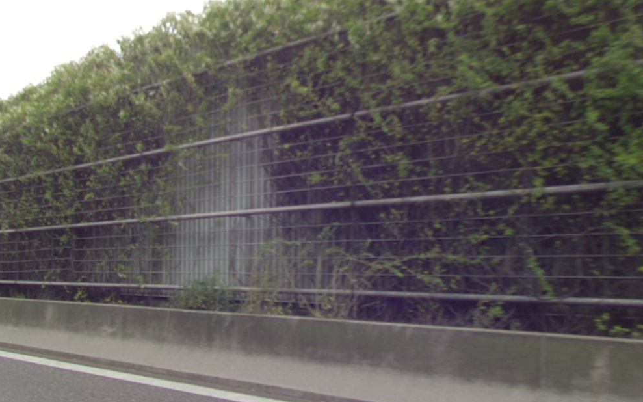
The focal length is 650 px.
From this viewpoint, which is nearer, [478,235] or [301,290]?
[478,235]

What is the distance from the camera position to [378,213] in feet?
24.8

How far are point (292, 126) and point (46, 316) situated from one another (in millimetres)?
5372

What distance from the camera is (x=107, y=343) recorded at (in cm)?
905

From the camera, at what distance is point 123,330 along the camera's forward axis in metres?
8.88

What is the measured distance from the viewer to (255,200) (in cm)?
891

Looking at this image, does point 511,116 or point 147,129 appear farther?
point 147,129

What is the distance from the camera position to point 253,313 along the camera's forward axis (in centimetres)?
762

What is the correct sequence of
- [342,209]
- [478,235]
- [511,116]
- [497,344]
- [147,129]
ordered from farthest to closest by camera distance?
[147,129] > [342,209] > [478,235] > [511,116] > [497,344]

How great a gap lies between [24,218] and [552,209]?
9985mm

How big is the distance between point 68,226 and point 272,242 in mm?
5150

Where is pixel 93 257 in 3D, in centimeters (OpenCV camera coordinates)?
(-388, 93, 1081)

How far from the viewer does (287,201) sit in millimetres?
8418

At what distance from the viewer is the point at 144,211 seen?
1015 cm

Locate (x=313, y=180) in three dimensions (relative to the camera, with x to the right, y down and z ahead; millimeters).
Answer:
(-106, -237, 7953)

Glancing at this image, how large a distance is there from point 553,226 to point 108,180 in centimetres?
702

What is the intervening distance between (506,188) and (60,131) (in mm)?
7960

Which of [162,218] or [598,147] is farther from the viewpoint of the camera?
[162,218]

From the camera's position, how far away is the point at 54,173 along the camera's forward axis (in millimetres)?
11555

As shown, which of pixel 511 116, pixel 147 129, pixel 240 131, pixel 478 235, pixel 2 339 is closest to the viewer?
pixel 511 116

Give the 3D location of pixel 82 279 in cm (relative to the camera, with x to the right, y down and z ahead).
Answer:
(-419, 133, 1108)

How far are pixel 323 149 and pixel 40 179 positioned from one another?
22.5 feet

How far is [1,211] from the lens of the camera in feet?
42.1
